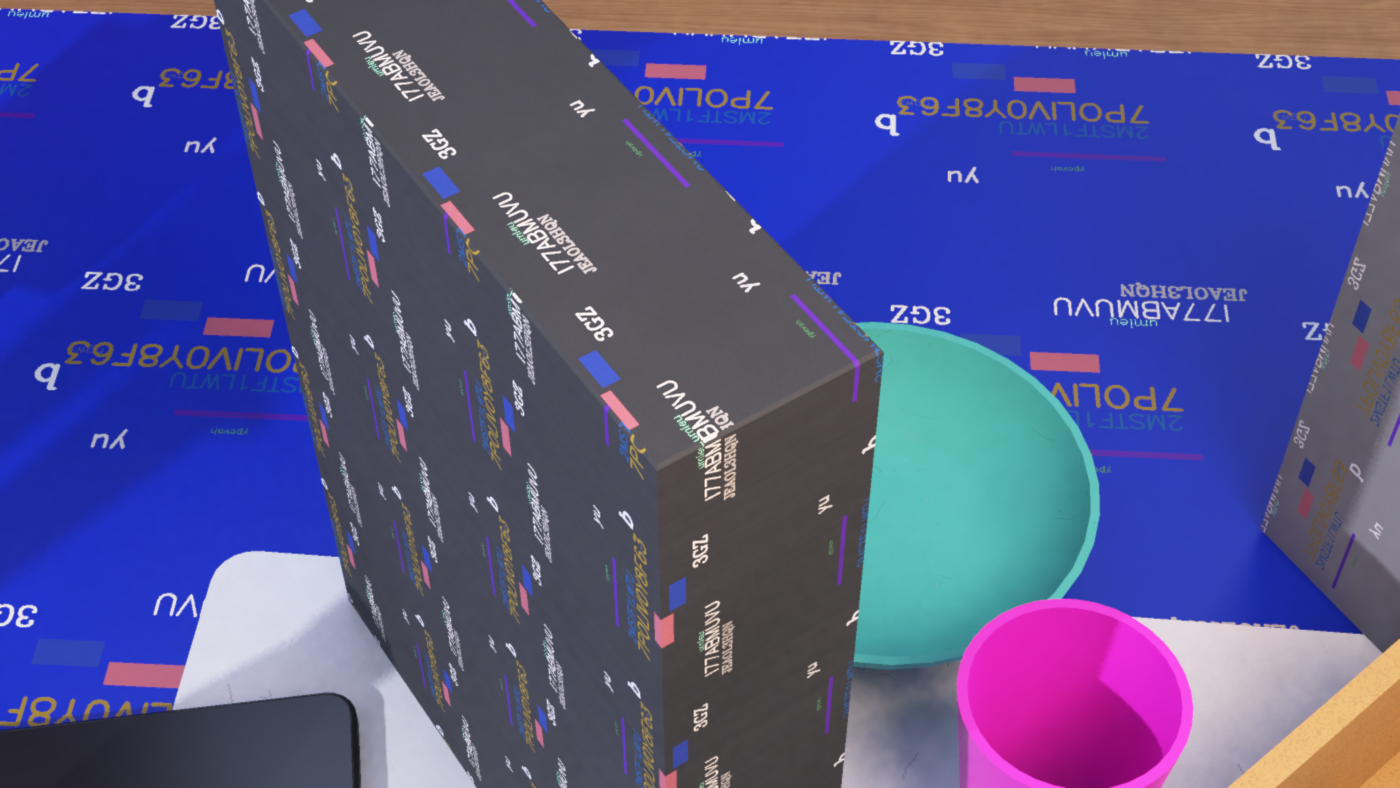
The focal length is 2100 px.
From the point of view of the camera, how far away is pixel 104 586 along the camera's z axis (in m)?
0.721

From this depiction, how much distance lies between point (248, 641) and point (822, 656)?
0.287 meters

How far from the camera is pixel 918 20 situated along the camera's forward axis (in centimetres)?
210.1

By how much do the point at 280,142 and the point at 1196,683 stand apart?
356 millimetres

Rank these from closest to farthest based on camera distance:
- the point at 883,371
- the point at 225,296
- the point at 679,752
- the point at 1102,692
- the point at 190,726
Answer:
the point at 679,752 < the point at 1102,692 < the point at 190,726 < the point at 883,371 < the point at 225,296

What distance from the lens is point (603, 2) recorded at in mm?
2120

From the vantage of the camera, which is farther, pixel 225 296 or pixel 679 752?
pixel 225 296

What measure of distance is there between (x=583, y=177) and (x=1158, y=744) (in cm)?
26.6

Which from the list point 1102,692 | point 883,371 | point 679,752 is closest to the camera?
point 679,752

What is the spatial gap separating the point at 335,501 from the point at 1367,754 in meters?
0.329

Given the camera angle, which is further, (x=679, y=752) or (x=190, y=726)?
(x=190, y=726)

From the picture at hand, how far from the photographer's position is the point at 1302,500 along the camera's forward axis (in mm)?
706

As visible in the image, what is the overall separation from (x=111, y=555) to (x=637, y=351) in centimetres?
37.8

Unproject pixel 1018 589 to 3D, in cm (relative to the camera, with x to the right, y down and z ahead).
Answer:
(10.7, 6.5, 70.2)

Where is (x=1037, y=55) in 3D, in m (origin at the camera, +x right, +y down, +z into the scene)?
(0.145, -0.145, 0.901)

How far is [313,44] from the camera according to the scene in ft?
1.544

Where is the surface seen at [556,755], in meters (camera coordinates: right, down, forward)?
(-0.038, 0.096, 0.558)

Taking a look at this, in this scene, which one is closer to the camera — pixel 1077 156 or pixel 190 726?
pixel 190 726

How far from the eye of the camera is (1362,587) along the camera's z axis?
0.696m

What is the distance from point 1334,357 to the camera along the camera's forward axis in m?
0.659

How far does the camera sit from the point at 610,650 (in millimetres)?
471

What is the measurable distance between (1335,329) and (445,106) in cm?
32.2

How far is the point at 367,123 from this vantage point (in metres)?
0.455
